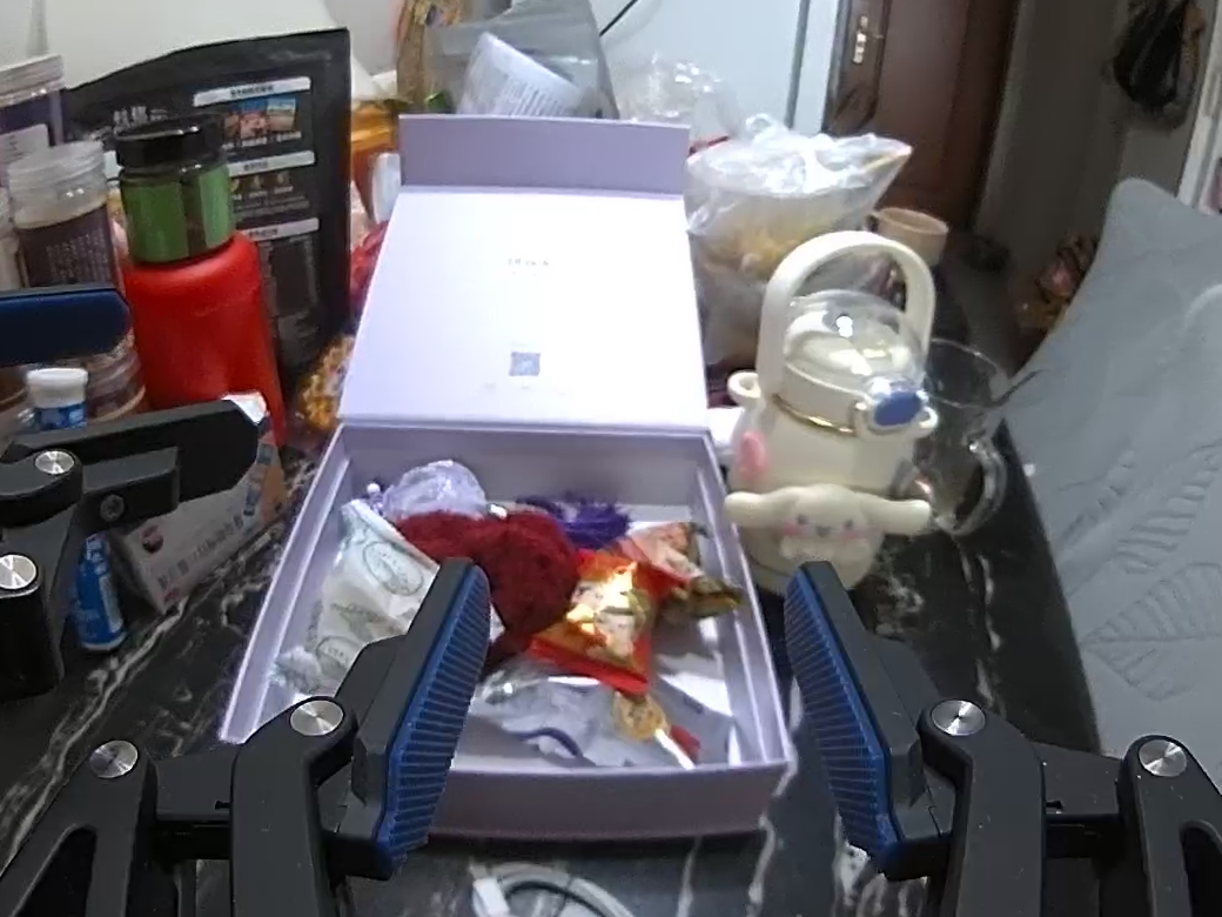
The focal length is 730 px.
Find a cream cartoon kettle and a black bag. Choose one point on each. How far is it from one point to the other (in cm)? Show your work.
Cream cartoon kettle: pixel (831, 422), depth ≈ 33.0 cm
Black bag: pixel (1152, 67), depth ≈ 157.0 cm
Difference across the image ≈ 169.8 cm
Depth difference = 157.0 - 33.0 = 124.0 cm
Distance = √(difference across the image² + depth difference²) = √(169.8² + 124.0²) = 210.3 cm
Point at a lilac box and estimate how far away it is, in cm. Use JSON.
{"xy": [531, 316], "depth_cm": 46.4}
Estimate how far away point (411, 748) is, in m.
0.077
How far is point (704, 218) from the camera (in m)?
0.533
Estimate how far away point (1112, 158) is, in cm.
214.1
